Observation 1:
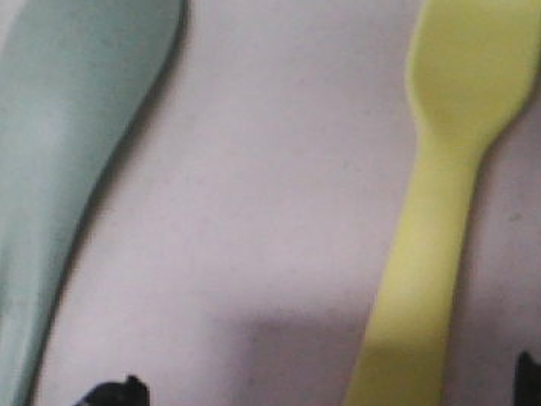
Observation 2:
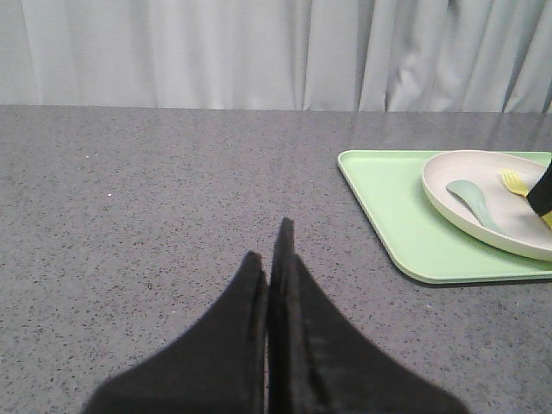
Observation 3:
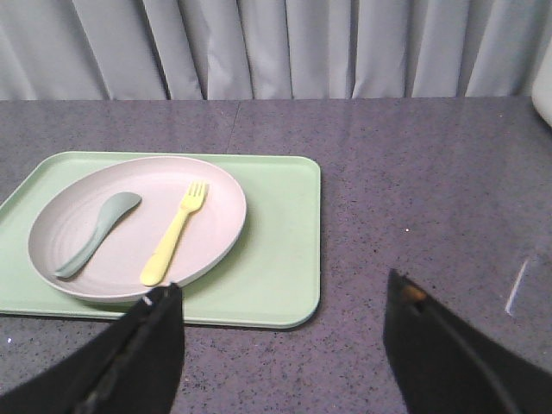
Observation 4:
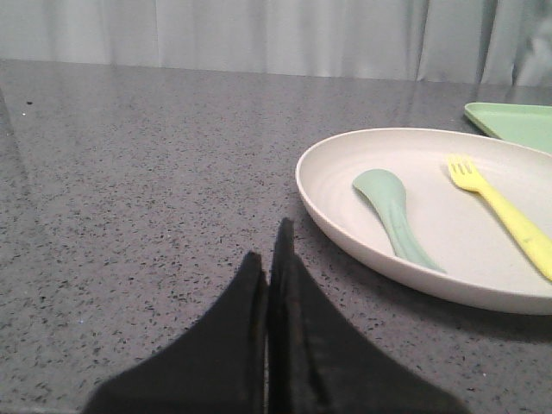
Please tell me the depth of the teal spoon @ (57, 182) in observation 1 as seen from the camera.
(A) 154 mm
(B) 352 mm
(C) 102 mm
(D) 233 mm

(A) 154 mm

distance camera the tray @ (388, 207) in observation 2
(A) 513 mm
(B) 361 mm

(A) 513 mm

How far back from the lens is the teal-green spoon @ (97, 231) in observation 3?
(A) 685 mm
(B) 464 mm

(B) 464 mm

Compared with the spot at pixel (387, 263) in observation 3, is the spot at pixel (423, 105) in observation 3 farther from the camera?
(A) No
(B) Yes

(B) Yes

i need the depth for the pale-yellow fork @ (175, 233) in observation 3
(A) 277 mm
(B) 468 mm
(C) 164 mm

(B) 468 mm

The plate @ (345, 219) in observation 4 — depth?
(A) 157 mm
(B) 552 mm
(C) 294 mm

(C) 294 mm

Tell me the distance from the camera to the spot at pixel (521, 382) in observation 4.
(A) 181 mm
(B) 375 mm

(A) 181 mm

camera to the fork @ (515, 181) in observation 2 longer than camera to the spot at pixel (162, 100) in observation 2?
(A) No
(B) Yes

(A) No

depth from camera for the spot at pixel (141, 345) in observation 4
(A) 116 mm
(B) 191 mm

(B) 191 mm

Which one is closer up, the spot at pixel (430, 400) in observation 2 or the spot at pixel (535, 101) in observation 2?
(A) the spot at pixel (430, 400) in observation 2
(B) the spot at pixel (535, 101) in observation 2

(A) the spot at pixel (430, 400) in observation 2

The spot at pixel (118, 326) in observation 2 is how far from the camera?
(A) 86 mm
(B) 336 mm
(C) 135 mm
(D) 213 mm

(B) 336 mm

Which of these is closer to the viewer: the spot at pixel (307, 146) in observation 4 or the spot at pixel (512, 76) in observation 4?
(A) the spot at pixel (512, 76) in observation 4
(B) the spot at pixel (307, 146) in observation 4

(B) the spot at pixel (307, 146) in observation 4

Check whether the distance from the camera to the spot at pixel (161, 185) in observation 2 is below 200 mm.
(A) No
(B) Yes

(A) No

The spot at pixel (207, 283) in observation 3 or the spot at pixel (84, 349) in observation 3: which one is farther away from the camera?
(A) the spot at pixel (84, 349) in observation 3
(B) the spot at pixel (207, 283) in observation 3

(B) the spot at pixel (207, 283) in observation 3

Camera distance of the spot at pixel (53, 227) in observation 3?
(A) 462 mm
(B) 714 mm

(A) 462 mm

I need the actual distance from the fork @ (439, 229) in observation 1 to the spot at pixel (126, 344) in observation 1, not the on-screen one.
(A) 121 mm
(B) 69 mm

(B) 69 mm

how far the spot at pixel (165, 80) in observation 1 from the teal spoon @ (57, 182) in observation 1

32 mm

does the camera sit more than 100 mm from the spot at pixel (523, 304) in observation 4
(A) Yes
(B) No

(A) Yes

